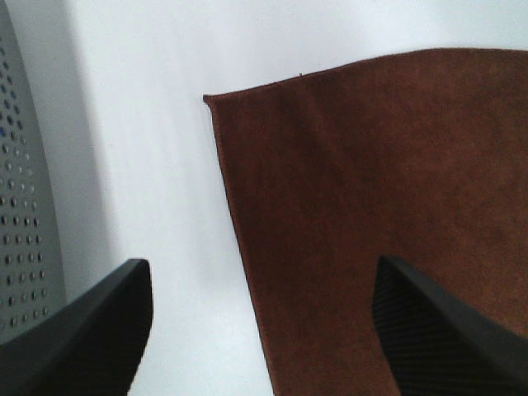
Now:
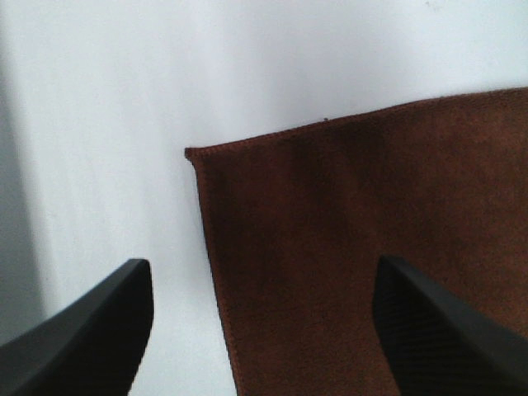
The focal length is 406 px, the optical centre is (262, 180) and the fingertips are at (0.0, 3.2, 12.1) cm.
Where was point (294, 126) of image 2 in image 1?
[279, 80]
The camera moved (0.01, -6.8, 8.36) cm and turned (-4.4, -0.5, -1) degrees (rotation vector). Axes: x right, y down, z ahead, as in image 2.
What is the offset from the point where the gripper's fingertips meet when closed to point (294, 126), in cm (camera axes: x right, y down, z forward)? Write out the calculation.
Same point in image 1: (279, 80)
Lens distortion: small
Corrected for the turn = (279, 80) rotated by (4.4, 0.5, 1) degrees = (285, 47)
Shift in y = 47 − 126 = -79 px
Pixels from centre = 47 − 180 = -133 px
Depth = (focal length × move down − pixels from centre × move ahead) / shift = (406 × (-6.8) − (-133) × 8.36) / (-79) = (-2760.8 − (-1111.88)) / (-79) = -1648.92 / (-79) = 20.9 cm
Right of the camera = (x − centre x) × depth / focal length = (294 − 262) × 20.9 / 406 = 1.6 cm
Down from the camera = (y − centre y) × depth / focal length = (126 − 180) × 20.9 / 406 = -2.8 cm
From the fingertips = (right, down, depth) − fingertips = (1.6, -2.8, 20.9) − (0.0, 3.2, 12.1) = (1.6, -6.0, 8.8) cm
Between the fingers? no
